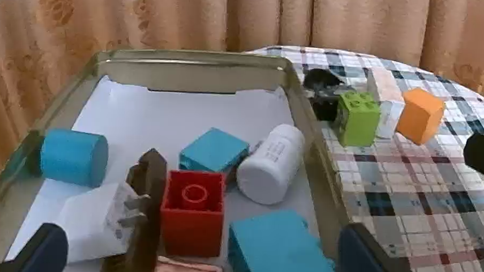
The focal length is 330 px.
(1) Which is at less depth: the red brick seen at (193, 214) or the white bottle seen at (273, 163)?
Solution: The red brick.
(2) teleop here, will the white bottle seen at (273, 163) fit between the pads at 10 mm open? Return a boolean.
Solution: False
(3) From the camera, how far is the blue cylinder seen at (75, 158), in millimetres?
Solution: Roughly 203 mm.
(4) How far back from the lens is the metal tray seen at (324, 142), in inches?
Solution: Roughly 8 in.
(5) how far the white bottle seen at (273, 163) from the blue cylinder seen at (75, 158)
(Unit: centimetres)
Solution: Roughly 13 cm.
